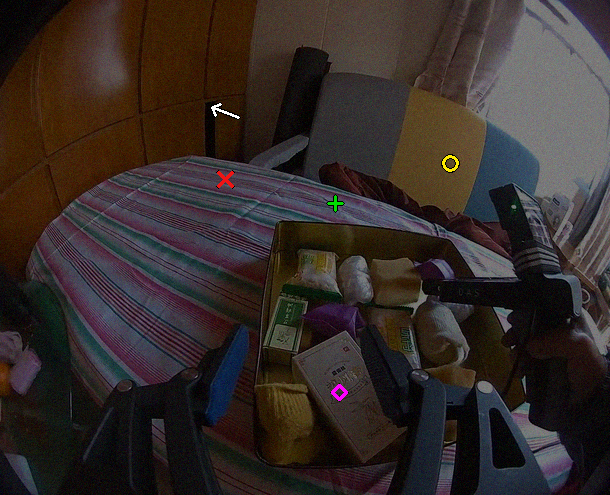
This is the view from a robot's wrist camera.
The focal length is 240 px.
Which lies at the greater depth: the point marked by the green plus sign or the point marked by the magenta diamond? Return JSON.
{"value": "point marked by the green plus sign"}
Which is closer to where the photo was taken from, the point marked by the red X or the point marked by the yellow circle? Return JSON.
{"value": "point marked by the red X"}
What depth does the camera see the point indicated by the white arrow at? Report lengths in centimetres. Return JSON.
{"value_cm": 87.4}
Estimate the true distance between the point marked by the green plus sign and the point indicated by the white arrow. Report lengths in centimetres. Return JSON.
{"value_cm": 91.1}
